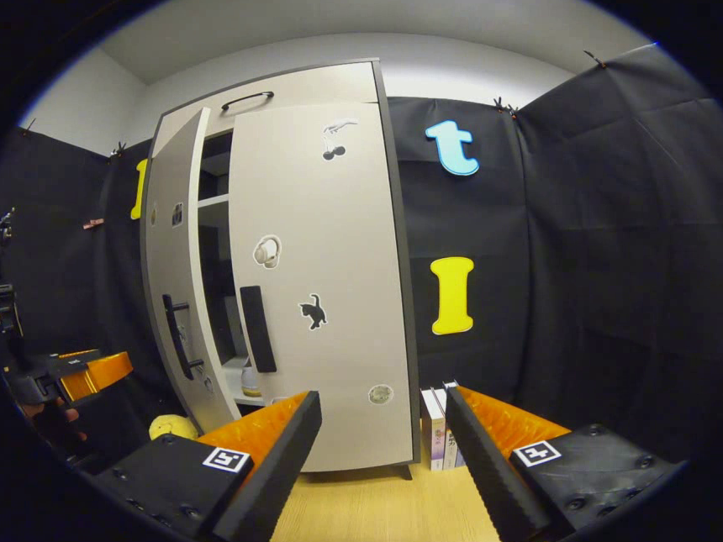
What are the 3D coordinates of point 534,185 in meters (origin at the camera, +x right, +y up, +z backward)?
(0.762, 0.437, -0.965)

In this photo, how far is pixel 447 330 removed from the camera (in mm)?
1006

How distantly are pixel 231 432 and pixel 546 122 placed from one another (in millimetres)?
1358

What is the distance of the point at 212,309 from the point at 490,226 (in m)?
1.055

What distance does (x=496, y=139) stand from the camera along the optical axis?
3.275ft

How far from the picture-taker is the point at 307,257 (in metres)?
0.395

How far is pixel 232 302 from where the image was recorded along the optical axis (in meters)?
0.742

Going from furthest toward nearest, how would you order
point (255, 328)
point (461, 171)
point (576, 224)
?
point (461, 171), point (576, 224), point (255, 328)

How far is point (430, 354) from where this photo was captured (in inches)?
39.60

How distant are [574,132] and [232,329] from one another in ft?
4.706

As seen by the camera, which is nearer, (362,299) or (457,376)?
(362,299)

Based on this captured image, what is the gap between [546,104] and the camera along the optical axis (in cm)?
73.4

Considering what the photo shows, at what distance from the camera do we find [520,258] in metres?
1.020

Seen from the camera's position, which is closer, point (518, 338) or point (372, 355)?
point (372, 355)

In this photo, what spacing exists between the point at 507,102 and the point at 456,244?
97.9 cm

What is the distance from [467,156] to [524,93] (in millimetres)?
770

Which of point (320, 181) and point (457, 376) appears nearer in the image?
point (320, 181)

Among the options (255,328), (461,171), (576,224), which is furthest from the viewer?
(461,171)

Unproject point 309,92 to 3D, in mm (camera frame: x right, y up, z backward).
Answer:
(-104, 384, -402)

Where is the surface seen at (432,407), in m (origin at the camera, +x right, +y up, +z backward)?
(0.166, -0.371, -0.555)

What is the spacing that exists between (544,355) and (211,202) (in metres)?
1.327

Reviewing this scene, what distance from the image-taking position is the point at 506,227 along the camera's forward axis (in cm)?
100.9

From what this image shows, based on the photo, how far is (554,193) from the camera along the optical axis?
0.846 metres
